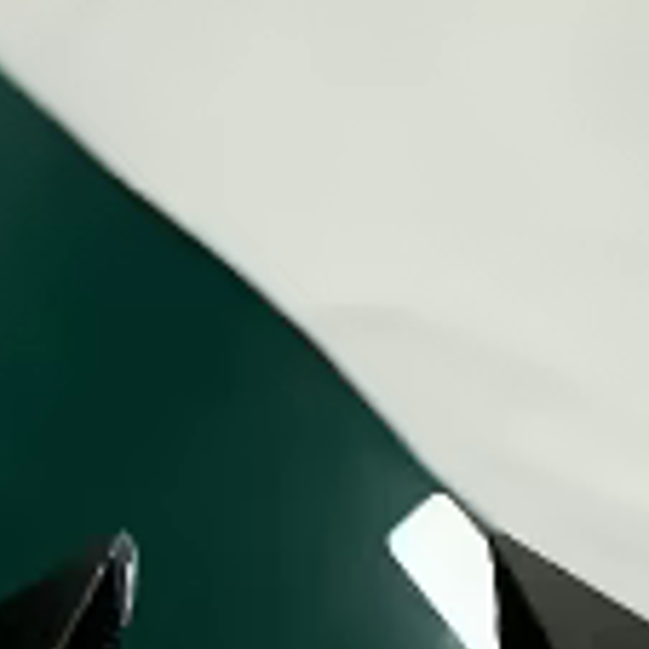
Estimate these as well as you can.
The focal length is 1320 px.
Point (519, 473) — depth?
14.8 in
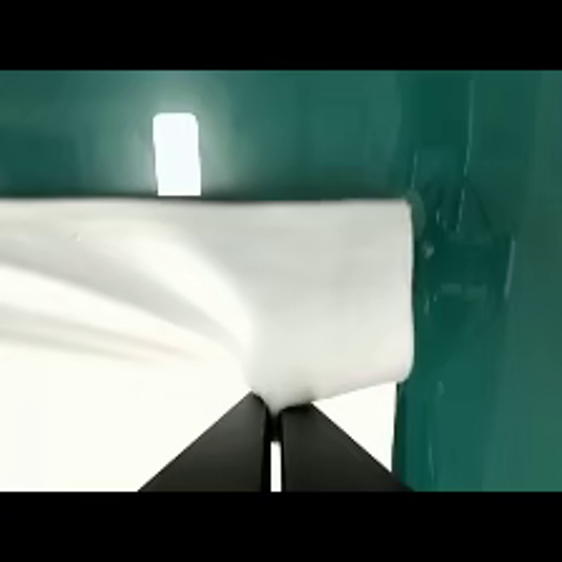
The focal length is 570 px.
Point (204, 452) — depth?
4.7 in
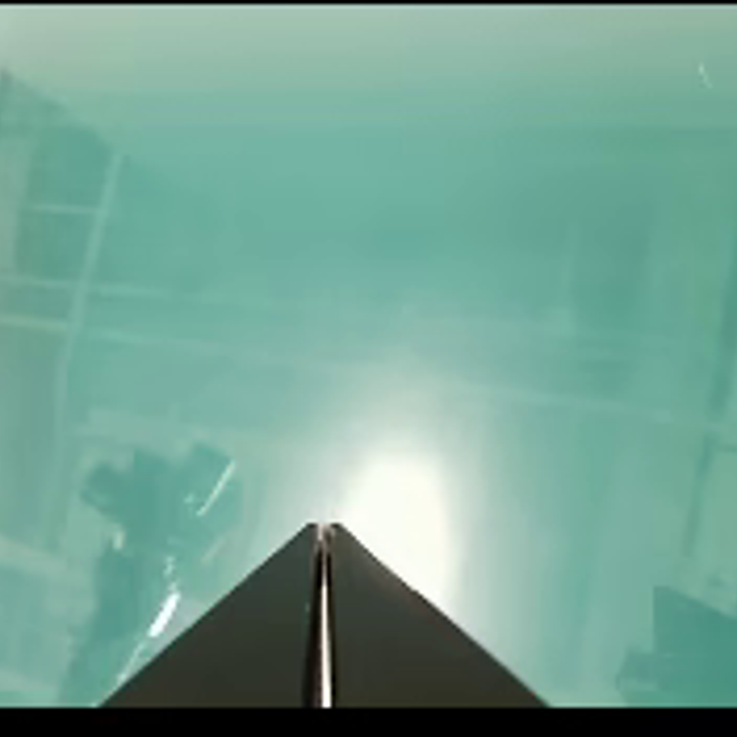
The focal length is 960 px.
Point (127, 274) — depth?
19.7 in
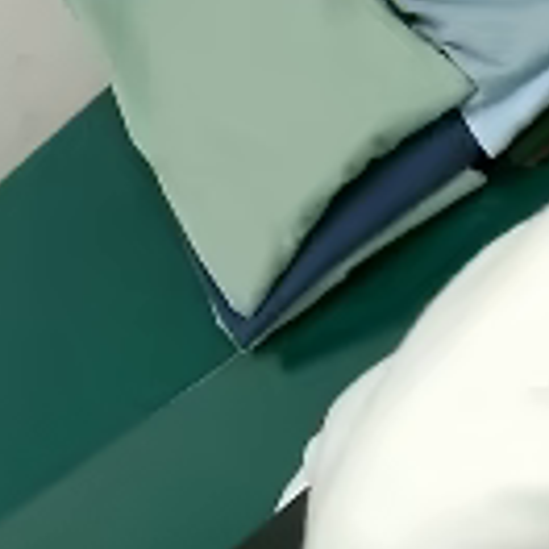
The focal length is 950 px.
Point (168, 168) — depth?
23.3 in
